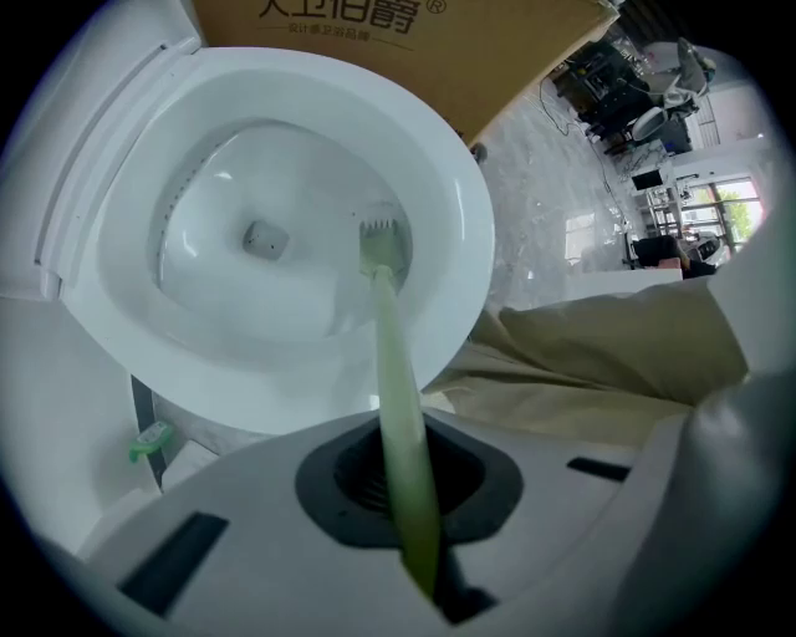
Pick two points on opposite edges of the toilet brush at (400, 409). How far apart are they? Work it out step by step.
True span ≈ 2.0 cm
Endpoints: (379, 413), (420, 407)
Span in the image = √((420 - 379)² + (413 - 407)²) = 41 px
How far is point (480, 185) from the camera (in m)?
0.129
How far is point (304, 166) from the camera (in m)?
0.216
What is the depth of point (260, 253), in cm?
33.5
